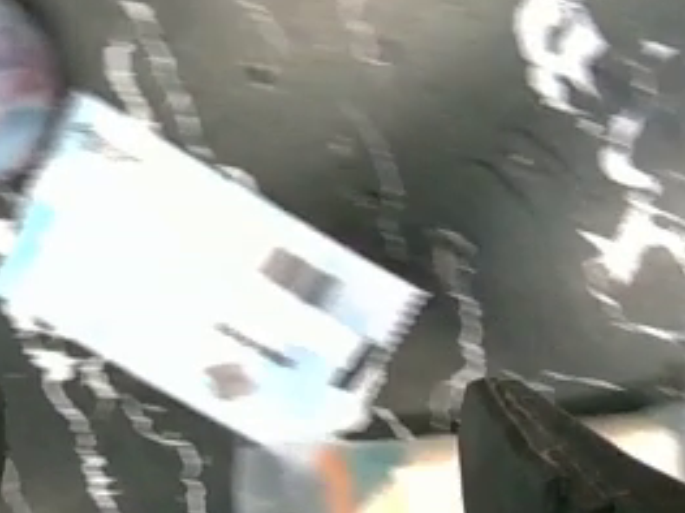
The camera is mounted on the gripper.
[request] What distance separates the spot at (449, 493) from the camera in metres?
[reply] about 0.252 m
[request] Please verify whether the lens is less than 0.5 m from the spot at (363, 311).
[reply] yes
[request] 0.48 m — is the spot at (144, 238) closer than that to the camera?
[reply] yes
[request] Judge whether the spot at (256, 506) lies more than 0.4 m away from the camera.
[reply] no
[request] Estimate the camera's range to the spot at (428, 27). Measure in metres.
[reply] about 0.248 m
